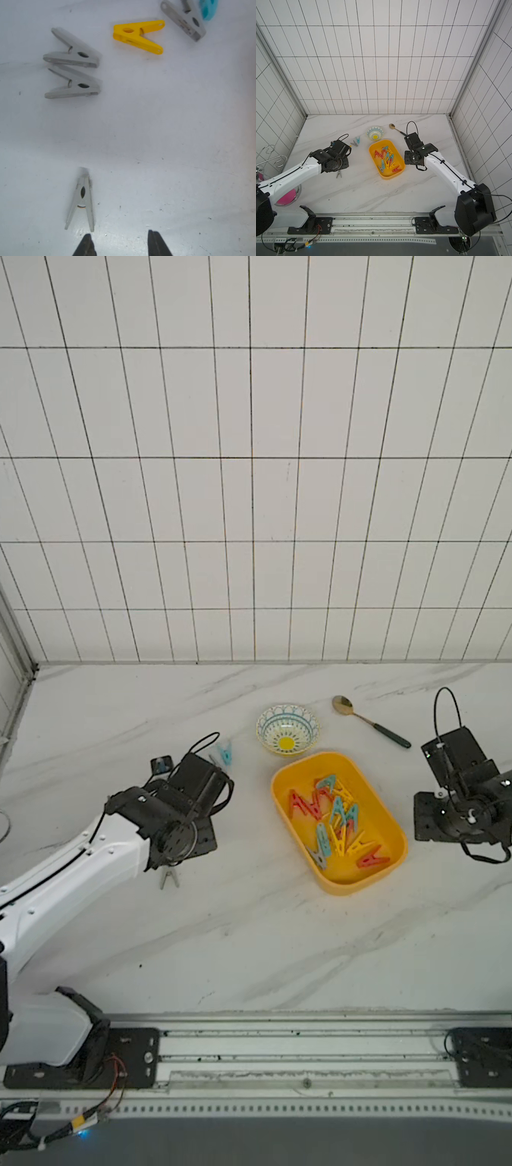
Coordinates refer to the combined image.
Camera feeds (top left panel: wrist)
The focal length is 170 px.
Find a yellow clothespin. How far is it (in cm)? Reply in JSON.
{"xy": [139, 36], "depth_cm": 17.7}
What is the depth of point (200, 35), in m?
0.184
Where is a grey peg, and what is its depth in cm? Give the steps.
Position in the image: (184, 17)
Endpoints: (175, 23), (199, 9)
Apparent span = sqrt((199 - 175)**2 + (23 - 9)**2) = 28 px
Physical span ~ 2.9 cm
Distance from the camera = focal length * physical span / apparent span = 170 * 2.9 / 28 = 17.6 cm
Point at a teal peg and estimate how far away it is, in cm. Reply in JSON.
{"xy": [208, 3], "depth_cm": 18.4}
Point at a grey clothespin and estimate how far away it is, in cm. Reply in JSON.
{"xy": [83, 198], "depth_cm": 18.4}
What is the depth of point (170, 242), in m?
0.194
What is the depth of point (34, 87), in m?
0.181
